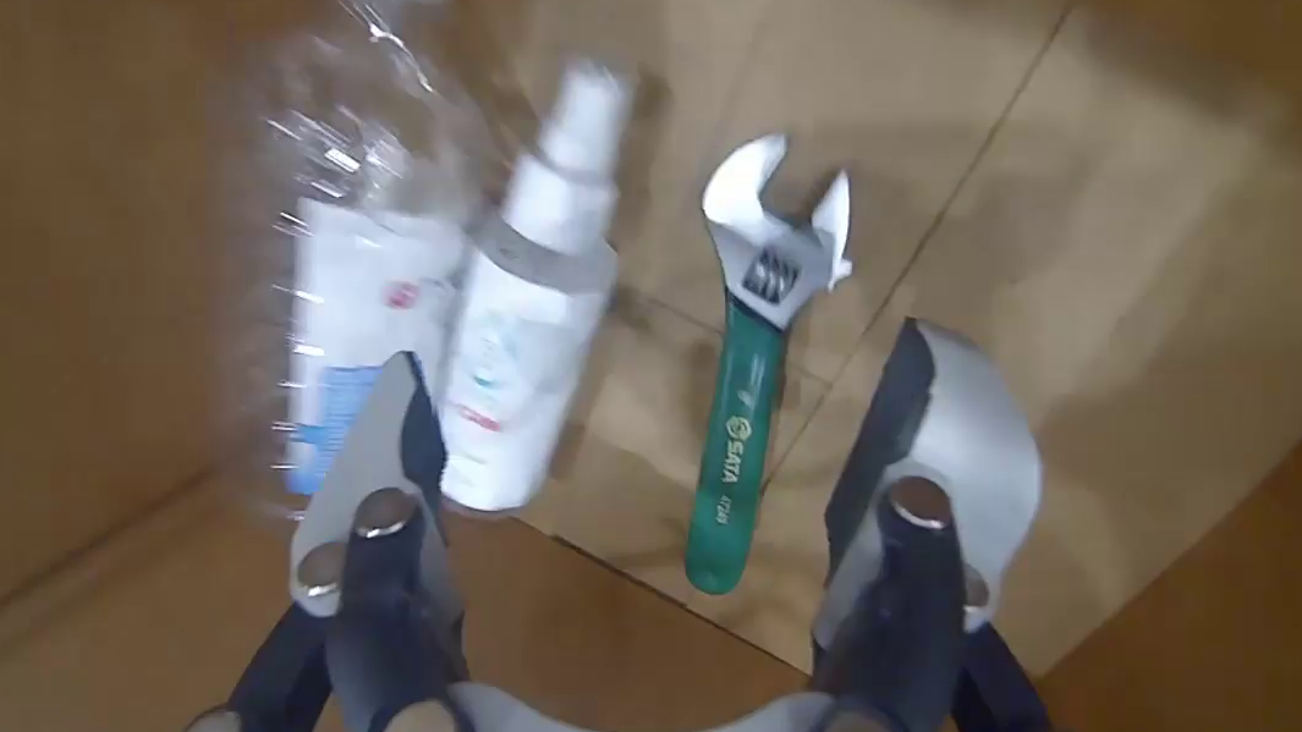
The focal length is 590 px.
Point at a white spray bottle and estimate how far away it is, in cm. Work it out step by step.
Location: (543, 268)
Edges: (470, 270), (606, 304)
Apparent size = sqrt((606 - 470)^2 + (304 - 270)^2) = 140 px
True size ≈ 3.5 cm
Distance from the camera = focal length * true size / apparent size = 590 * 3.5 / 140 = 14.8 cm
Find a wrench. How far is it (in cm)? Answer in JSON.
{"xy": [776, 264], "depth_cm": 14.2}
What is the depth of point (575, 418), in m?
0.20
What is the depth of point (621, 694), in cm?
18.7
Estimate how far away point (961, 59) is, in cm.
13.0
